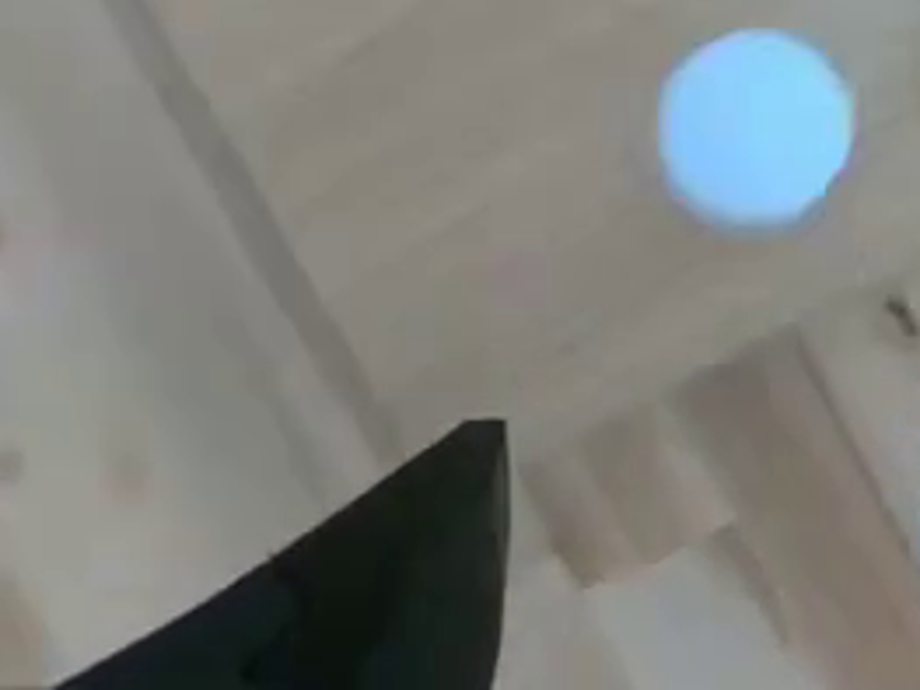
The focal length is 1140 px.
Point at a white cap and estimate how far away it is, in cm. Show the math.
Position in the image: (753, 113)
Edge pixels: (755, 33), (755, 229)
Apparent size = 229 - 33 = 196 px
Actual size ≈ 2.6 cm
Distance = focal length * actual size / apparent size = 1140 * 2.6 / 196 = 15.1 cm
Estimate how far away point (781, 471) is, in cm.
27.3
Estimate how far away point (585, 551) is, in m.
0.282
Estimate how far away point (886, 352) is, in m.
0.265
